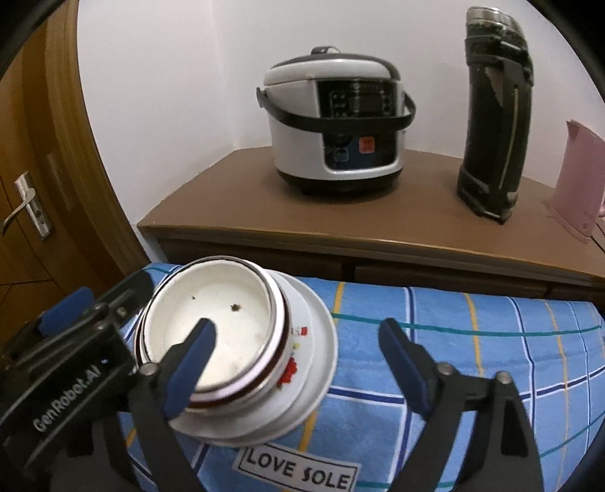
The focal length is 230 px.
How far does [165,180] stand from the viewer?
40.1 cm

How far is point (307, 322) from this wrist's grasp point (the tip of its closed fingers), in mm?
59

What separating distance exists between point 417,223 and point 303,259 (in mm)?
152

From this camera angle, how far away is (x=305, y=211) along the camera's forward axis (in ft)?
0.977

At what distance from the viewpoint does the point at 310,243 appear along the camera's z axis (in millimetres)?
267

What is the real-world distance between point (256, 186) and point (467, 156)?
0.355m

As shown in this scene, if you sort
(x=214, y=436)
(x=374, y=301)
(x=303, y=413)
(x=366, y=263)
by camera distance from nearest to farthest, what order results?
(x=214, y=436) < (x=303, y=413) < (x=374, y=301) < (x=366, y=263)

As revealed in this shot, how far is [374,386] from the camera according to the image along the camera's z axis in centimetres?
16.7

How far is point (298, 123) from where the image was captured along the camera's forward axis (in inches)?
9.24

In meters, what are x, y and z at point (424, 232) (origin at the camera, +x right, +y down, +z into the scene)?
(0.151, -0.030, 0.240)

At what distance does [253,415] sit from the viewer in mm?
135

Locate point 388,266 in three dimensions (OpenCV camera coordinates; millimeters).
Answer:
(111, 9, 261)

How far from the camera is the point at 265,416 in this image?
0.133 meters

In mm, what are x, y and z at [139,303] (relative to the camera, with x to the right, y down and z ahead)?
(-80, 23, 97)

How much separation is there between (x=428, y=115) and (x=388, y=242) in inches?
17.07

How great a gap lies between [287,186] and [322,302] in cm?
21.5

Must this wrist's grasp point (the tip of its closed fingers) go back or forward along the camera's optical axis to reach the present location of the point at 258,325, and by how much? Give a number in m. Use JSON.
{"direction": "forward", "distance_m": 0.056}

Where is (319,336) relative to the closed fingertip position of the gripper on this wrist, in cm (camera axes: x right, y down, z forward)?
(2.1, 3.7, 8.1)

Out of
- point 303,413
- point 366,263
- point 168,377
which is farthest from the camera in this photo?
point 366,263

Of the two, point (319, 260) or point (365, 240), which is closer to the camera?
point (365, 240)

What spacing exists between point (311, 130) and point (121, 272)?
0.380m

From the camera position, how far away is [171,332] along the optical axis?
0.528 ft

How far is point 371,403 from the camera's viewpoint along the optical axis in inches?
6.16

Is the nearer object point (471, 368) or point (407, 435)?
point (407, 435)

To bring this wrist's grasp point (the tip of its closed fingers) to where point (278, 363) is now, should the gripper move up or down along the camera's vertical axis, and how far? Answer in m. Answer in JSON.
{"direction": "down", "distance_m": 0.025}

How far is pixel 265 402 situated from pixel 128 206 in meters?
0.382

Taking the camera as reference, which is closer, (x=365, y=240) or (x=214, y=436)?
(x=214, y=436)
